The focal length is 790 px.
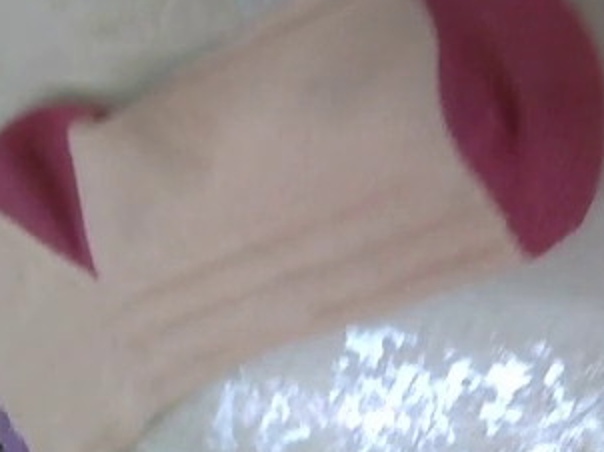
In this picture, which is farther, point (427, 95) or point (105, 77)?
point (105, 77)

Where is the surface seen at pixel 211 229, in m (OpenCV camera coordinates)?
(-0.026, 0.001, 0.232)

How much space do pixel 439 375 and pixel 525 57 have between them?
0.290 ft

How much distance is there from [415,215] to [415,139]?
2.0 centimetres

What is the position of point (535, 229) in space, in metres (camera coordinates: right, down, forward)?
(0.053, 0.001, 0.178)

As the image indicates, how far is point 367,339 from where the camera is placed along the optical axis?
8.58 inches

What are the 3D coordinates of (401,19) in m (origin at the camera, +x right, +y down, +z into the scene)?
(0.025, -0.053, 0.198)

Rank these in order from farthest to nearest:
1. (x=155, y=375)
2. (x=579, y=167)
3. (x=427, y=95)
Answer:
1. (x=155, y=375)
2. (x=427, y=95)
3. (x=579, y=167)

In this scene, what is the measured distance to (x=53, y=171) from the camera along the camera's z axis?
233 mm

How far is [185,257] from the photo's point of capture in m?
0.24

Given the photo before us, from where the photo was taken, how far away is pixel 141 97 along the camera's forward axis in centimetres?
23.6

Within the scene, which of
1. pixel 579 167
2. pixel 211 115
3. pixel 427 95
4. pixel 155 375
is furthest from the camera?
pixel 155 375

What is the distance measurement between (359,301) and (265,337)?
1.25 inches

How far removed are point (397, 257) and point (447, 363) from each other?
0.03m

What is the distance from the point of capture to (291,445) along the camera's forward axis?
0.764ft

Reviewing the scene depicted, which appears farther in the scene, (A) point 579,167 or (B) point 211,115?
(B) point 211,115

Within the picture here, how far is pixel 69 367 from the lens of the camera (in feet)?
0.86

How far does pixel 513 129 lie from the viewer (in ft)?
0.57

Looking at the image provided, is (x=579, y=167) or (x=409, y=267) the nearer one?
(x=579, y=167)

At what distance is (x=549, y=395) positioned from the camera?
19.9 cm

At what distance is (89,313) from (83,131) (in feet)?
0.20

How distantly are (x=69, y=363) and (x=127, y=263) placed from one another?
0.04m

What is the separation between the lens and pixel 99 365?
25.7 cm
